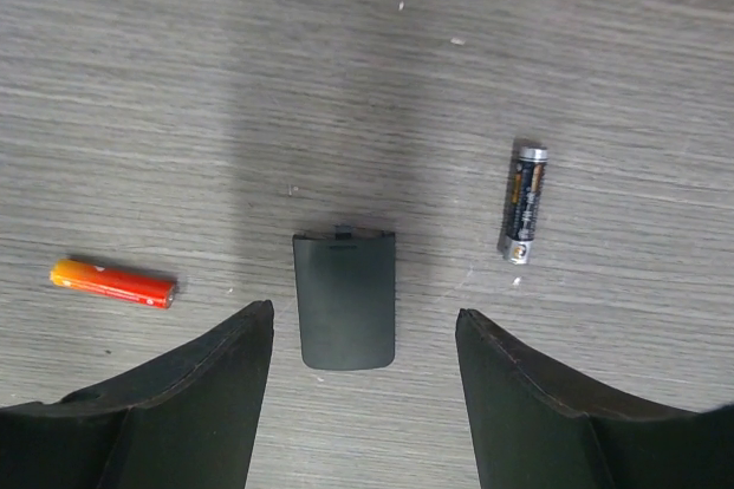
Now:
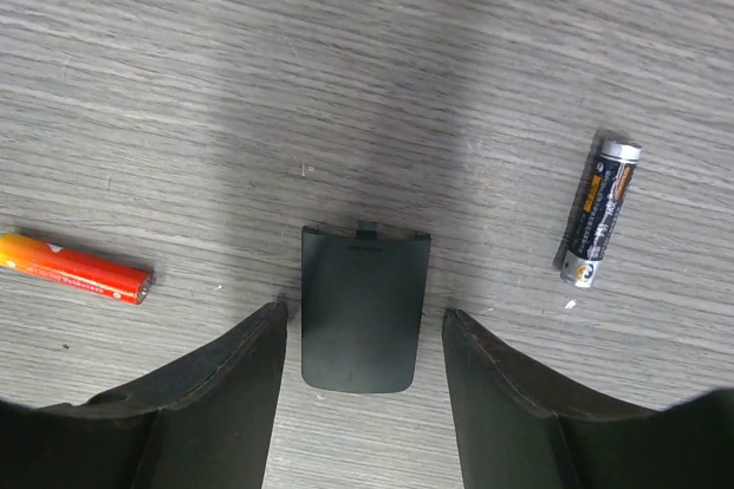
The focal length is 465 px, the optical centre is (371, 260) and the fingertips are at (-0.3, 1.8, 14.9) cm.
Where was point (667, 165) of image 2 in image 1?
[574, 162]
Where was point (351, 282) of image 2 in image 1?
[335, 276]
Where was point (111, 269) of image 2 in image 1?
[144, 282]
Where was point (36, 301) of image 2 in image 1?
[83, 315]
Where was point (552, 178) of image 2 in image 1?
[485, 180]
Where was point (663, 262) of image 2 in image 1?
[587, 240]
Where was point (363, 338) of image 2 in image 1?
[350, 324]
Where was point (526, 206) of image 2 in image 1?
[468, 203]
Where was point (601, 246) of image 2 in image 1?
[528, 229]
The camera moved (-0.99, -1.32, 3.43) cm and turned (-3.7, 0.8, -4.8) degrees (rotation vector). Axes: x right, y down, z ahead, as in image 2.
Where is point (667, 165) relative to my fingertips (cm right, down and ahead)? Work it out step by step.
Same point in image 1: (574, 162)
Lens distortion: small
Without the rotation = (574, 162) rotated by (3.7, -0.8, 4.8) degrees = (578, 148)
Disparity in x = 578 - 667 = -89 px
Pixels from centre = 578 - 371 = 207 px
Depth = (focal length * move right - pixels from centre * move ahead) / disparity = (465 * (-0.99) - 207 * 3.43) / (-89) = (-460.35 - 710.01) / (-89) = -1170.36 / (-89) = 13.2 cm
Right of the camera = (x - centre x) * depth / focal length = (667 - 371) * 13.2 / 465 = 8.4 cm
Down from the camera = (y - centre y) * depth / focal length = (165 - 260) * 13.2 / 465 = -2.7 cm
Offset = (right, down, depth) - fingertips = (8.4, -2.7, 13.2) - (-0.3, 1.8, 14.9) = (8.7, -4.5, -1.7) cm
Between the fingers? no
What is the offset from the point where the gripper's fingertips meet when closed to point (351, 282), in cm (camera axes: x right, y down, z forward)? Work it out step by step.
Same point in image 1: (335, 276)
Lens distortion: small
Without the rotation = (335, 276) rotated by (3.7, -0.8, 4.8) degrees = (329, 243)
Disparity in y = 243 - 282 = -39 px
Pixels from centre = 243 - 260 = -17 px
Depth = (focal length * move down - pixels from centre * move ahead) / disparity = (465 * (-1.32) - (-17) * 3.43) / (-39) = (-613.8 - (-58.31)) / (-39) = -555.49 / (-39) = 14.2 cm
Right of the camera = (x - centre x) * depth / focal length = (351 - 371) * 14.2 / 465 = -0.6 cm
Down from the camera = (y - centre y) * depth / focal length = (282 - 260) * 14.2 / 465 = 0.7 cm
Offset = (right, down, depth) - fingertips = (-0.6, 0.7, 14.2) - (-0.3, 1.8, 14.9) = (-0.3, -1.1, -0.7) cm
Between the fingers? maybe
